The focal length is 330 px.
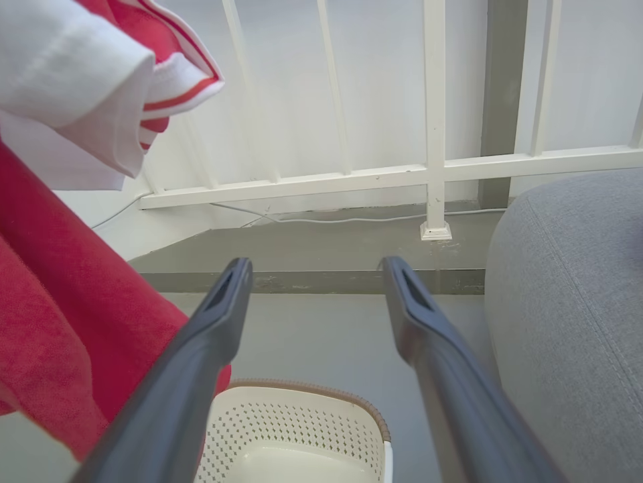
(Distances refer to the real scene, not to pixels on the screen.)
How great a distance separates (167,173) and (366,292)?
684 millimetres

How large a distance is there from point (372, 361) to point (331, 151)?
24.85 inches

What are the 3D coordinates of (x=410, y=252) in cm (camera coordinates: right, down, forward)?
(21.2, 2.7, 79.3)

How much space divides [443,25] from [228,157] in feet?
2.38

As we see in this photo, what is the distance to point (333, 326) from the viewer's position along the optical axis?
74.2cm

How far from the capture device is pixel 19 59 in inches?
2.85

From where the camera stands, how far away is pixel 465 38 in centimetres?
80.8

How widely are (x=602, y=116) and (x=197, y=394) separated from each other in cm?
109.9

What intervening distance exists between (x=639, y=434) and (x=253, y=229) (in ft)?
3.16

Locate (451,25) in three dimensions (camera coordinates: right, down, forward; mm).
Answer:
(316, -526, 799)

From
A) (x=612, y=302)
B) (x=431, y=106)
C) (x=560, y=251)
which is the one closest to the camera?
(x=612, y=302)

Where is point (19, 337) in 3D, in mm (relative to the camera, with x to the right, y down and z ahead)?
(-101, 32, 101)

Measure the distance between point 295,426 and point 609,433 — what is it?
402 mm

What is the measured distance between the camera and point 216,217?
1.11 m

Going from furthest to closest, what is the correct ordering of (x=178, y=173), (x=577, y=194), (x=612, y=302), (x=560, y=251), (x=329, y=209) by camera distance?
(x=329, y=209)
(x=178, y=173)
(x=577, y=194)
(x=560, y=251)
(x=612, y=302)

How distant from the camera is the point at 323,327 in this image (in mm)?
743

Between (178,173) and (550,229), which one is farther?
(178,173)

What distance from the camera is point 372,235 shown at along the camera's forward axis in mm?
889

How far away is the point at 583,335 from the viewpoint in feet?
0.91

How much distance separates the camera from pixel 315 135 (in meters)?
1.00

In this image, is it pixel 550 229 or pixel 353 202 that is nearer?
pixel 550 229

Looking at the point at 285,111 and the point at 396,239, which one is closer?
the point at 396,239

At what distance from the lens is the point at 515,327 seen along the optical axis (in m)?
0.39
